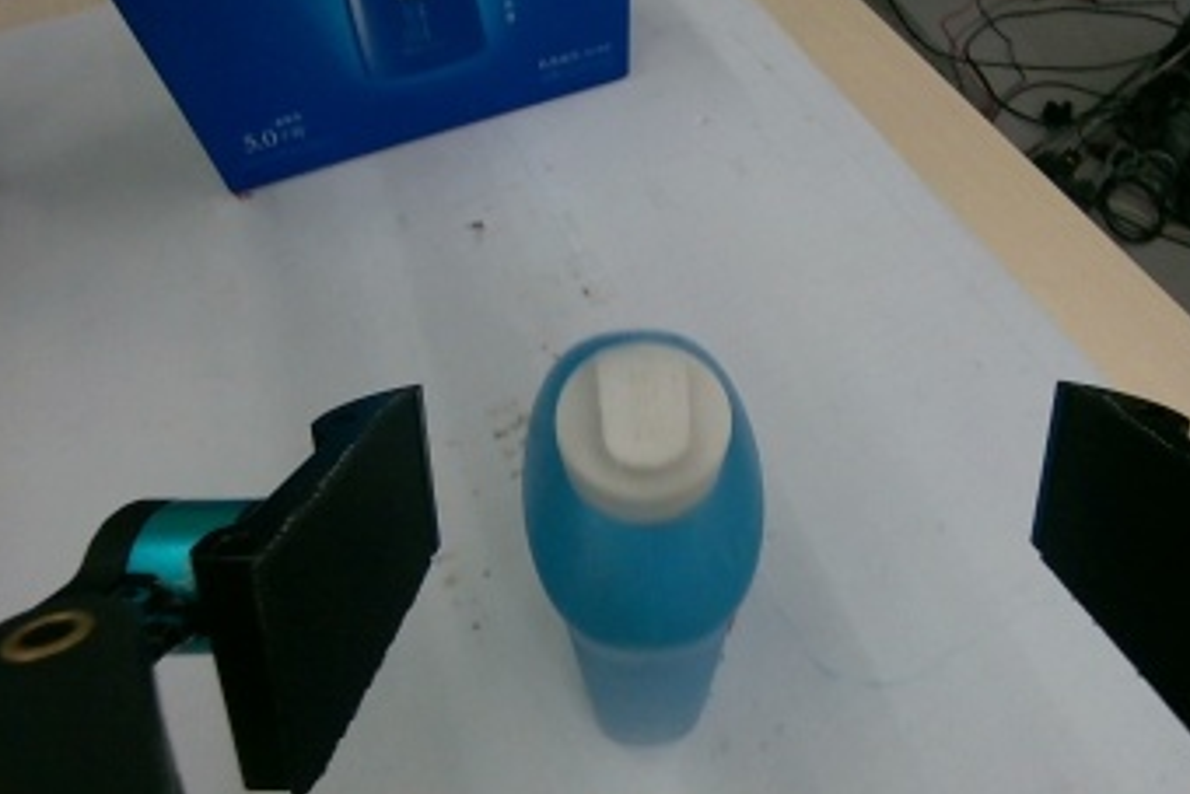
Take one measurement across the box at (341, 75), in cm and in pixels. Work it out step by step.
Physical size: about 24.9 cm
Endpoints: (162, 75), (621, 75)
Size in the image = 621 - 162 = 459 px
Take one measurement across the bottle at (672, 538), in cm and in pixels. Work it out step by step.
Physical size: about 4.7 cm
Endpoints: (530, 538), (757, 538)
Size in the image = 757 - 530 = 227 px
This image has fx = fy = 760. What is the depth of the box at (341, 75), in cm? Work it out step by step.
Distance = focal length * physical size / size in the image = 760 * 24.9 / 459 = 41.2 cm
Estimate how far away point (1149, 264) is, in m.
1.289
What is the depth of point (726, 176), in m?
0.443
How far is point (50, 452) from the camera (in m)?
0.341
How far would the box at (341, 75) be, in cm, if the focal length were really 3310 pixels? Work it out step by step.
Distance = focal length * physical size / size in the image = 3310 * 24.9 / 459 = 179.6 cm
